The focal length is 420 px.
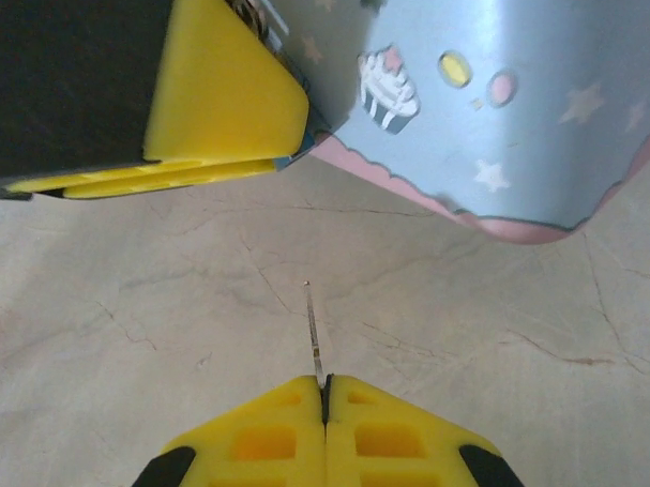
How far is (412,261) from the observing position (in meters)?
0.167

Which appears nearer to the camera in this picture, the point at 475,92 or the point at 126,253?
the point at 475,92

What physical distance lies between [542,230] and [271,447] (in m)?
0.063

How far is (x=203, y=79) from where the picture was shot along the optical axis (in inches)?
2.98

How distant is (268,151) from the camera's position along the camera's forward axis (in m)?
0.092

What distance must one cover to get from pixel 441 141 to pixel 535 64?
0.074ft

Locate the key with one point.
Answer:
[313, 331]

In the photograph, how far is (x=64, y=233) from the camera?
32.7cm

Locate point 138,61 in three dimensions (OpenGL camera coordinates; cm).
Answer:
(-3.2, 3.1, -7.1)

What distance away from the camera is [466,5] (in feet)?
0.202

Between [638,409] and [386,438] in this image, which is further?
[638,409]

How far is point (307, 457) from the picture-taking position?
62 mm

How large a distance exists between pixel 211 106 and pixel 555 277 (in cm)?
12.0

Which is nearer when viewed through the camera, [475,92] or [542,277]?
[475,92]

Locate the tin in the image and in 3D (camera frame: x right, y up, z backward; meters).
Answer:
(495,91), at (0.027, 0.024, -0.066)

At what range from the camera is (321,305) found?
0.594 ft

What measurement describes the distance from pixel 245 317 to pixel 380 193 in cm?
8.6

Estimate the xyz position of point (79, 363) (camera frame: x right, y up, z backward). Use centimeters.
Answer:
(-15.2, -7.4, -25.6)

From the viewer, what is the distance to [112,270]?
0.273 metres
